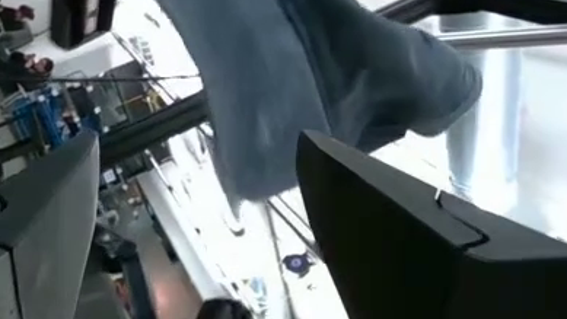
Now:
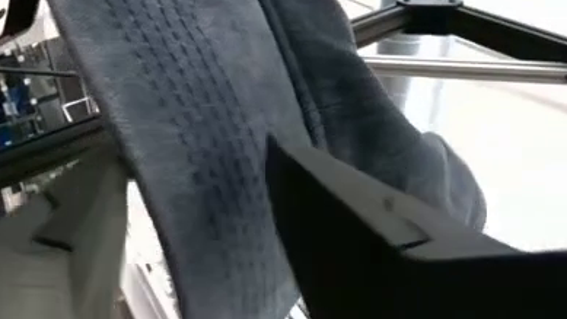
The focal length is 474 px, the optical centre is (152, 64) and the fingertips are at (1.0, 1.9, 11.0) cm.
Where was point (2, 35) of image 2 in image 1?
[94, 30]
